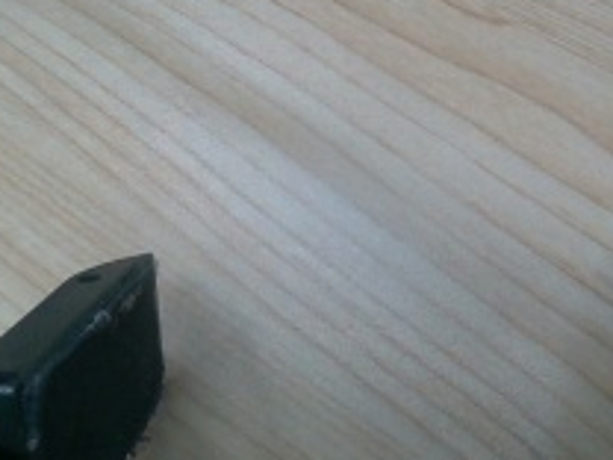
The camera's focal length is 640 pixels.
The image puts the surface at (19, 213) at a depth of 12.1 cm.
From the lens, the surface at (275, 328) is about 10.7 cm away.
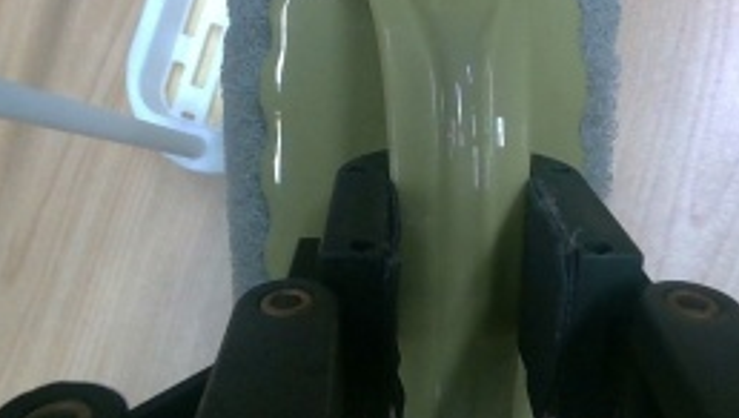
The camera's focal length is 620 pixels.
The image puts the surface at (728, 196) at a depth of 18.7 cm.
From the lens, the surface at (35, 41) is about 23.8 cm away.
